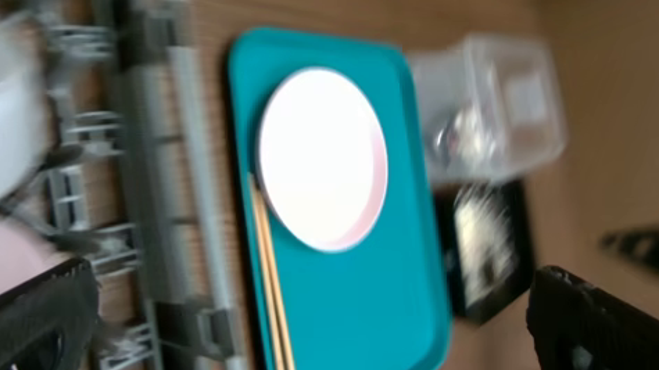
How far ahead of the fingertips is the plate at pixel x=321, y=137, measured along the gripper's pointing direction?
~35.6 cm
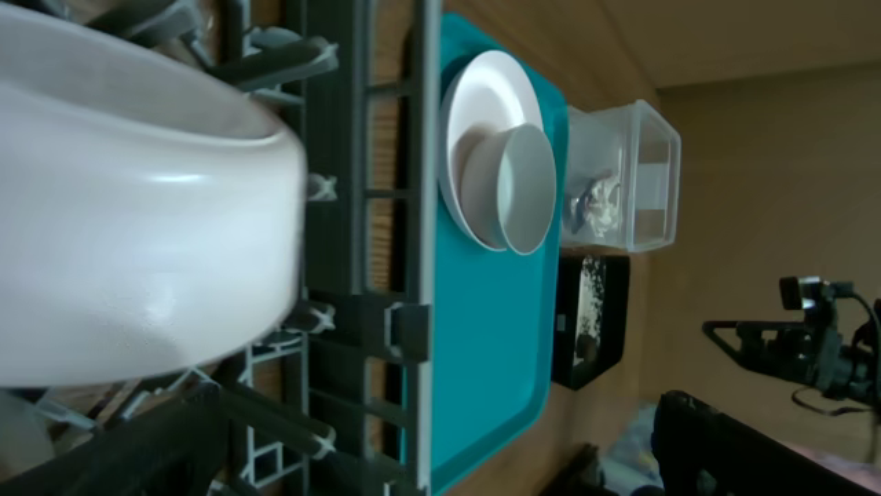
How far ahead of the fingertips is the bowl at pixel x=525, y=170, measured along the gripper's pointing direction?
~37.6 cm
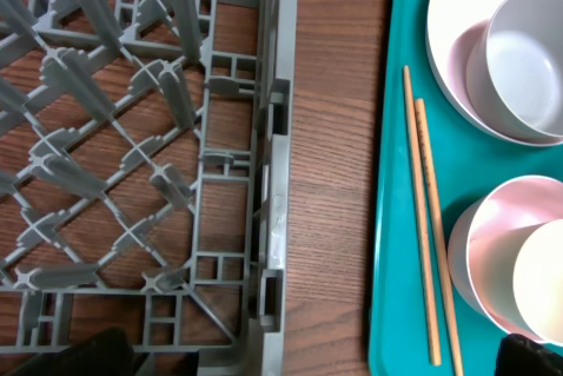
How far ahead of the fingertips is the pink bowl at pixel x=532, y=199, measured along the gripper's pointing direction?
~19.9 cm
